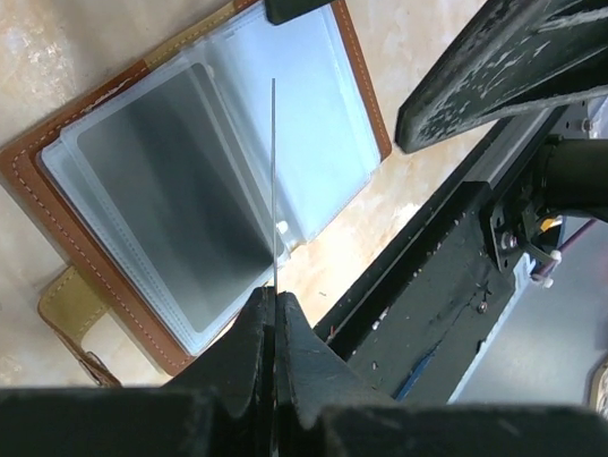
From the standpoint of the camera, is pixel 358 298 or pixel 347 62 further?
pixel 358 298

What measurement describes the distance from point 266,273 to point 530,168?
0.281 m

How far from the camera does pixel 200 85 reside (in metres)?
0.172

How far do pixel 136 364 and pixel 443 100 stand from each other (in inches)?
5.54

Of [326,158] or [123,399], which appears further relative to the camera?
[326,158]

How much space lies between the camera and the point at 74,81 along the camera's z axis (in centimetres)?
14.9

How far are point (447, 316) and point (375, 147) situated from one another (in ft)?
0.513

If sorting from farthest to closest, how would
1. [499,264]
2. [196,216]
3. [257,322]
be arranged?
[499,264] → [196,216] → [257,322]

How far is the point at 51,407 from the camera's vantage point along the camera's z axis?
32 mm

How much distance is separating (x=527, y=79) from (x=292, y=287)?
142mm

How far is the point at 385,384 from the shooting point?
0.302 m

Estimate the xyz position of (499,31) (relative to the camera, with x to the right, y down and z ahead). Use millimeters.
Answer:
(39, -40, 102)

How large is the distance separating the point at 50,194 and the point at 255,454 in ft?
0.406

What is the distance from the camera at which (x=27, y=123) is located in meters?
0.141

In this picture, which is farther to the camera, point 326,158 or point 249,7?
point 326,158

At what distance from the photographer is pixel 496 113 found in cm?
12.4

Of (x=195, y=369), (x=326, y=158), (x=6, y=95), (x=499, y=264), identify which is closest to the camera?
(x=195, y=369)

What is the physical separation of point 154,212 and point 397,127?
89 millimetres

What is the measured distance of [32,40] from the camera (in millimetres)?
139

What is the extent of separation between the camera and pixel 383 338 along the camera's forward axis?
295mm

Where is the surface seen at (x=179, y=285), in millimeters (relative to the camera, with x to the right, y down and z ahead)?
(-45, 21, 175)

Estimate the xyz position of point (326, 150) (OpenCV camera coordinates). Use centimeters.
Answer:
(1.0, -3.4, 21.9)

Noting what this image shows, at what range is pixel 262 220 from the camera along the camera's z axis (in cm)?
19.9
